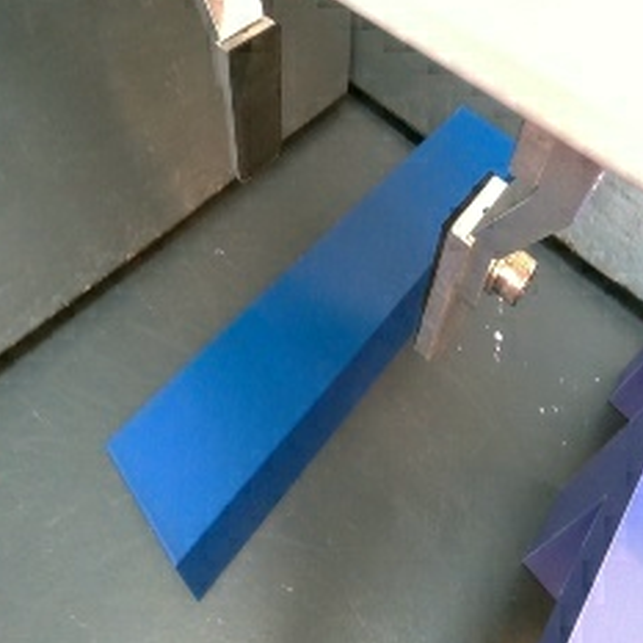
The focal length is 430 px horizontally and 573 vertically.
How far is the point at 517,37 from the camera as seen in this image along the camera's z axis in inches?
2.49

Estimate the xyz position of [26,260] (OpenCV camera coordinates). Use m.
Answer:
(-0.123, -0.019, 0.174)

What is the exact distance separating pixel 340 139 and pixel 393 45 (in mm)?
51

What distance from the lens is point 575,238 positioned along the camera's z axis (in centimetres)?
21.9

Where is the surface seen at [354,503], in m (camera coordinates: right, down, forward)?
(0.012, 0.051, 0.162)

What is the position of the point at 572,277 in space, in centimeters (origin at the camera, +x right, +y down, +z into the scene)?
(12.7, -1.7, 22.0)

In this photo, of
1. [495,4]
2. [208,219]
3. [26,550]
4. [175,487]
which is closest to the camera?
[495,4]

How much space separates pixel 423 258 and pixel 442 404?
0.048m

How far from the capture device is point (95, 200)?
0.189 metres

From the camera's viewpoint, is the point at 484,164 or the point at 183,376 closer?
the point at 183,376

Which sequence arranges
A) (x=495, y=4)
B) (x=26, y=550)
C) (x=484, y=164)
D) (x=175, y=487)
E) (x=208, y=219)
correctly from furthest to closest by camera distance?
(x=208, y=219) → (x=484, y=164) → (x=26, y=550) → (x=175, y=487) → (x=495, y=4)

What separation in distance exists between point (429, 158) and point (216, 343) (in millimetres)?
117

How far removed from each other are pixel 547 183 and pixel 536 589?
11.4cm

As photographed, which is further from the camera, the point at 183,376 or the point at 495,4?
the point at 183,376

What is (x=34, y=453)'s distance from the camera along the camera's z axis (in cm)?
16.2

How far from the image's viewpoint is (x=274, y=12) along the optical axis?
0.219m

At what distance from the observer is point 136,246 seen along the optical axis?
20.0 cm

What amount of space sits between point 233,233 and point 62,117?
0.084 meters

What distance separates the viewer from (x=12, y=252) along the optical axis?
172 mm

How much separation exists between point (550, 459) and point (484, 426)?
27 mm

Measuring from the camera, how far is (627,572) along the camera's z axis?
91mm

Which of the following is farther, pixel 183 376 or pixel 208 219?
pixel 208 219

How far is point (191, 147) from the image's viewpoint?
0.700 feet
